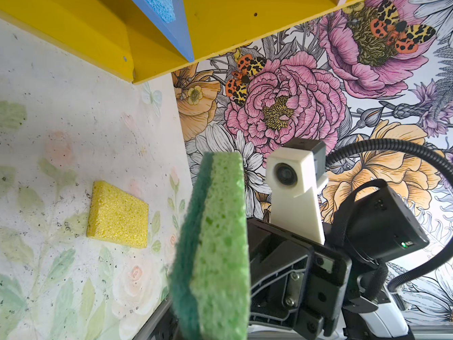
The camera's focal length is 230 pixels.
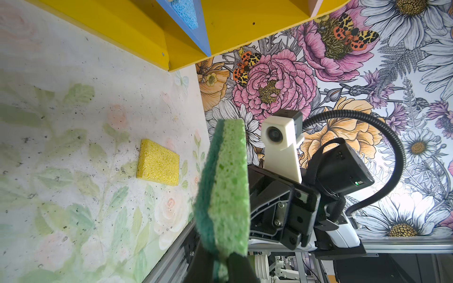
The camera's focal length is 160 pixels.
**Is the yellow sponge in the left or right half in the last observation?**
Left

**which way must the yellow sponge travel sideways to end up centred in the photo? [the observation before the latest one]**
Right

